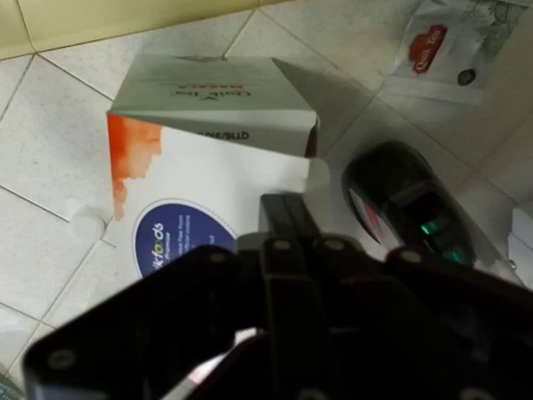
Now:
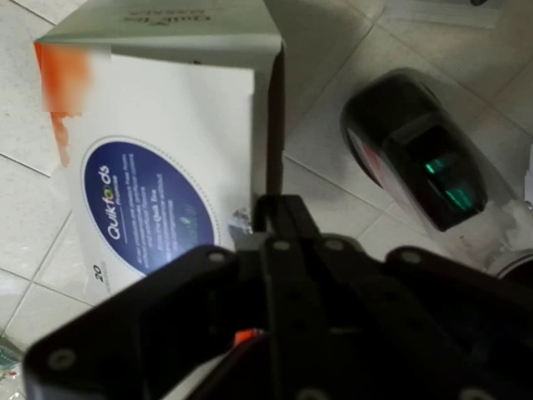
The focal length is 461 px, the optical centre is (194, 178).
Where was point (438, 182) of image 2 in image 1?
[432, 241]
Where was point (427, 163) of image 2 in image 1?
[423, 225]
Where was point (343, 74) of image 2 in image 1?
[345, 139]
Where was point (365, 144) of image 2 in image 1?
[366, 204]
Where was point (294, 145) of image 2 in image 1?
hidden
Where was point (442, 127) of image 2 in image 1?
[436, 193]
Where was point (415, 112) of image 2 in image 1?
[411, 178]
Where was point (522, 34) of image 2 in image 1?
[503, 111]
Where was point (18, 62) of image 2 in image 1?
[51, 116]
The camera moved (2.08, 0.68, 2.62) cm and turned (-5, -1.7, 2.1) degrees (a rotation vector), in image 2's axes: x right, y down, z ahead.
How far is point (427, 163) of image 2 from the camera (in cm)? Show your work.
In image 1: (423, 225)
Lens distortion: small
Without the rotation = (423, 225) rotated by (5, 1.7, -2.1) degrees = (440, 176)
Disparity in x = 440 − 427 = 13 px
Pixels from centre = 440 − 194 = 246 px
Depth = (focal length × move right − pixels from centre × move ahead) ÷ disparity = (461 × 2.08 − 246 × 2.62) ÷ 13 = (958.88 − 644.52) ÷ 13 = 314.36 ÷ 13 = 24.2 cm
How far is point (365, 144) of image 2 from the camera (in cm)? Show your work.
In image 1: (366, 204)
Lens distortion: small
Without the rotation = (366, 204) rotated by (5, 1.7, -2.1) degrees = (382, 157)
Disparity in x = 382 − 365 = 17 px
Pixels from centre = 382 − 194 = 188 px
Depth = (focal length × move right − pixels from centre × move ahead) ÷ disparity = (461 × 2.08 − 188 × 2.62) ÷ 17 = (958.88 − 492.56) ÷ 17 = 466.32 ÷ 17 = 27.4 cm
